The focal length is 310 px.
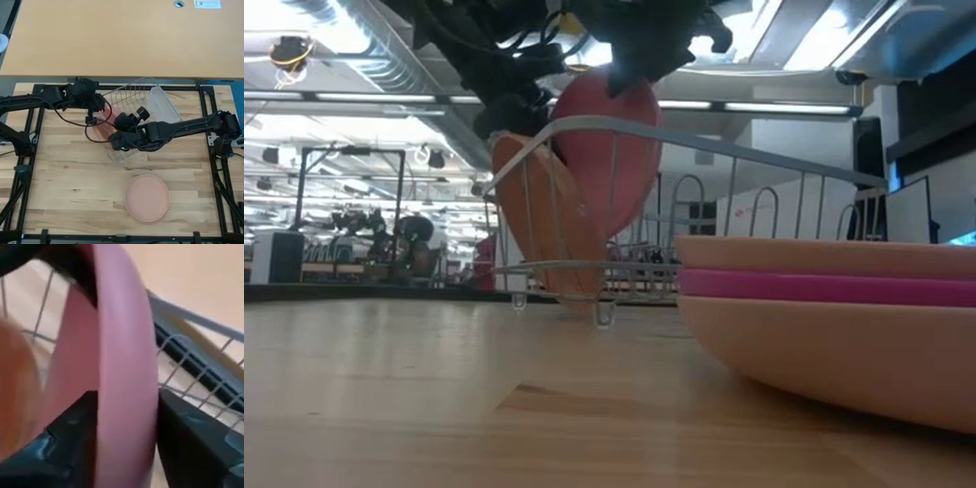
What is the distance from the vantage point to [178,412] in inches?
3.40

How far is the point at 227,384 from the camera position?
1.493ft

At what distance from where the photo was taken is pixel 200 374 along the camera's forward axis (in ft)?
1.450

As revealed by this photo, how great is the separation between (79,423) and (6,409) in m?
0.154

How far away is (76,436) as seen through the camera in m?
0.070

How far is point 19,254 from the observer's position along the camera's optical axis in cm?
11.6

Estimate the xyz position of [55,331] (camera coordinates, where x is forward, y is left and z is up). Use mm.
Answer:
(396, 87, 46)

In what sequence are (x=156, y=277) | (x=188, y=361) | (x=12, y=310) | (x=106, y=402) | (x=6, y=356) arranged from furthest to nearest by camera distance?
(x=156, y=277) → (x=188, y=361) → (x=12, y=310) → (x=6, y=356) → (x=106, y=402)

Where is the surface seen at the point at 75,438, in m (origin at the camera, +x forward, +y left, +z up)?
(0.069, 0.010, -0.016)

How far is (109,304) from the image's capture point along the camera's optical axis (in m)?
0.094

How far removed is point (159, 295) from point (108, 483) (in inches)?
18.40

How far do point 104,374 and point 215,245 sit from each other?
0.696 m

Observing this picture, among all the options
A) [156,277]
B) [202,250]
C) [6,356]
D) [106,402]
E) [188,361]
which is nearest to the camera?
[106,402]

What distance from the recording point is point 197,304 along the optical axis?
0.548 m

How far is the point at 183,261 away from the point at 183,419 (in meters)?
0.579

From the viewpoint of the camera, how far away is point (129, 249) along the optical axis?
563 millimetres

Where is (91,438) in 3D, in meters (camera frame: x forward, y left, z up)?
(0.081, 0.008, -0.019)

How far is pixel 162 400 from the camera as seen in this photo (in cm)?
9.8

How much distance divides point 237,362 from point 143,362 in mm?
445

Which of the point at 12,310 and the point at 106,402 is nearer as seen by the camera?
the point at 106,402

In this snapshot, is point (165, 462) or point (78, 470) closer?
point (78, 470)

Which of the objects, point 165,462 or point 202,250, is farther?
point 202,250

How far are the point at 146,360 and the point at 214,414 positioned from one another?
0.352 meters
